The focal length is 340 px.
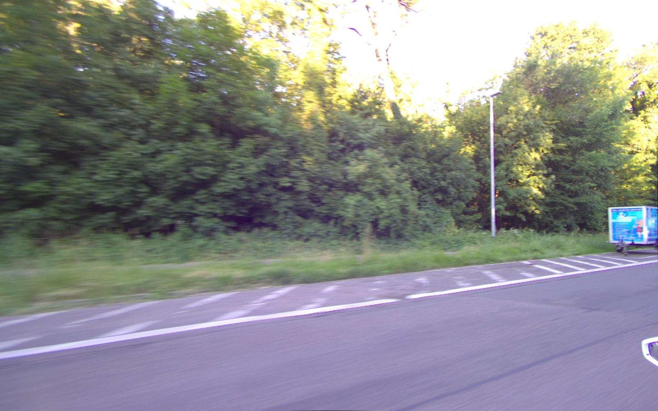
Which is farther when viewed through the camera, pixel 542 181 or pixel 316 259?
pixel 542 181

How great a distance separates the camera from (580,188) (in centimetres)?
2659

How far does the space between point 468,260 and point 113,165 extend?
12.2 metres

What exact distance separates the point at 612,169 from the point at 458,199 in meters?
19.5

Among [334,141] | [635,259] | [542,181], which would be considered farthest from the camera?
[542,181]

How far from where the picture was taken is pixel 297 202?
47.8ft

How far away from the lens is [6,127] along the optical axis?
9.26 meters

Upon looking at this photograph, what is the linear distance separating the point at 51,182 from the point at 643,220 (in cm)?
2301

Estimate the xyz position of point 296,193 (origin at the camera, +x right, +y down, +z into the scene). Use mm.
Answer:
(-1542, -608, 14787)

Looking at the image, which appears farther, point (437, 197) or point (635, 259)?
point (437, 197)

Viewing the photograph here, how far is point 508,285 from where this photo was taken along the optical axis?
298 inches

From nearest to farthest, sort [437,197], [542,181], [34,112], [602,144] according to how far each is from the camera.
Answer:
[34,112] → [437,197] → [542,181] → [602,144]

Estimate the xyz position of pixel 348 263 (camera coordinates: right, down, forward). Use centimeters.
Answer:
(51, 164, 1033)

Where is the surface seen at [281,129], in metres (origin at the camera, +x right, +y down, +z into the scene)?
(-1.98, -2.96, 13.27)

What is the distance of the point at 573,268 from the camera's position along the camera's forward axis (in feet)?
33.3

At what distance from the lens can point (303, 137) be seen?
16.0 meters

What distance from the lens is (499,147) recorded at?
948 inches

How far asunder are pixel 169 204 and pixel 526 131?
79.9 feet

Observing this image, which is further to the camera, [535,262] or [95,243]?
[535,262]

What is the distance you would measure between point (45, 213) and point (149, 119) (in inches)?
198

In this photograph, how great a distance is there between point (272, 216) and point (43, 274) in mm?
8075

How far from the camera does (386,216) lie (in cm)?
1484

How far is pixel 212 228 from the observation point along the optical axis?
40.6 feet
